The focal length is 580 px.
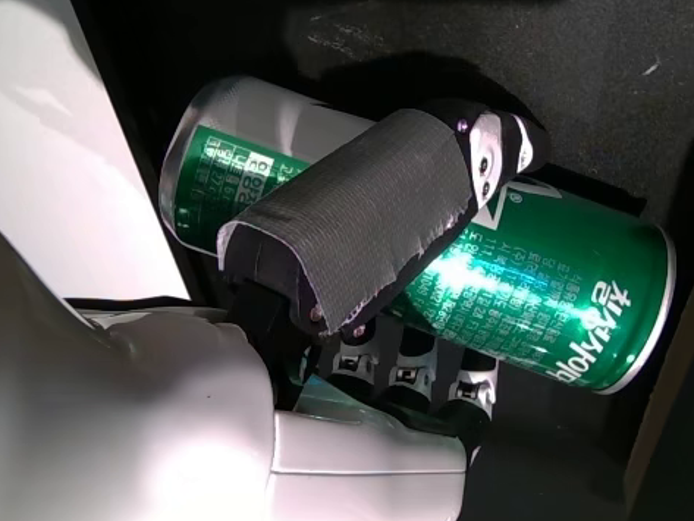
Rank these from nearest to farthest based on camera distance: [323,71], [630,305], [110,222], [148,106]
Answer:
[630,305] < [323,71] < [148,106] < [110,222]

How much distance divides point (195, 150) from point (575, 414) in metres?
0.20

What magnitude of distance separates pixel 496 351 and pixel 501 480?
18.5 centimetres

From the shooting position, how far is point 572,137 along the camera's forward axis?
0.543ft

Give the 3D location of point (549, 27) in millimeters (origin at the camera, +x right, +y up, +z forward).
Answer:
(53, 62, 146)

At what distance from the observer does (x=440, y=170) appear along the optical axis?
118 mm

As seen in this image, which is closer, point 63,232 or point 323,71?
point 323,71

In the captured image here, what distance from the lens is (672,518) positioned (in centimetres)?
19.0

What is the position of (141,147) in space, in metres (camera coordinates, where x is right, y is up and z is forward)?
(-0.072, 0.040, 0.209)

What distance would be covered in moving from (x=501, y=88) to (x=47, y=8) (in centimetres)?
14.3

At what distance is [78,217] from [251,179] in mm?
129

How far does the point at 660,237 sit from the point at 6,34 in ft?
0.70

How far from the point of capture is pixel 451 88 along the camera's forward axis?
16.6 centimetres

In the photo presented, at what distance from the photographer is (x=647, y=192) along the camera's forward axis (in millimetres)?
171

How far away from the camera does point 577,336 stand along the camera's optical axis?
14.8 cm

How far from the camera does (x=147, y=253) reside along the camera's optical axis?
25.6cm

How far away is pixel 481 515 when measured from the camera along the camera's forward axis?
1.136ft

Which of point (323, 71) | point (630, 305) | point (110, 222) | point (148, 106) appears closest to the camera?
point (630, 305)

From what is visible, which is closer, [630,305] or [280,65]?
[630,305]

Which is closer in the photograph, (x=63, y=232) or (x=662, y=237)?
(x=662, y=237)

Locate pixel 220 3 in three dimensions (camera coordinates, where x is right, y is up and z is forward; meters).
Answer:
(-0.037, 0.075, 0.169)

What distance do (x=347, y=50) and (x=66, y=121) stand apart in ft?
0.37

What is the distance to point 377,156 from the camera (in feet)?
0.37
